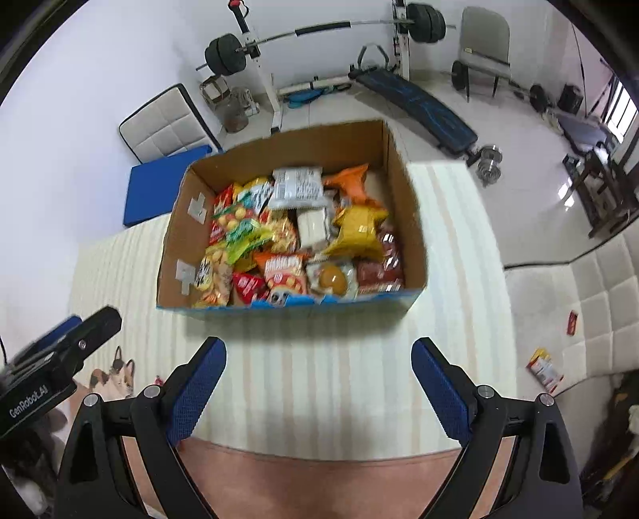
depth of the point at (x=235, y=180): 40.3 cm
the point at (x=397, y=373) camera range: 29.9 cm
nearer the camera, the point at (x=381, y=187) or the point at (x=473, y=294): The point at (x=473, y=294)
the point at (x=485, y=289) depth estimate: 30.5 cm
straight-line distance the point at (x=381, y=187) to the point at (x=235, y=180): 25.3 cm
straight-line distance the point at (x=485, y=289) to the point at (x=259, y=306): 31.6 cm
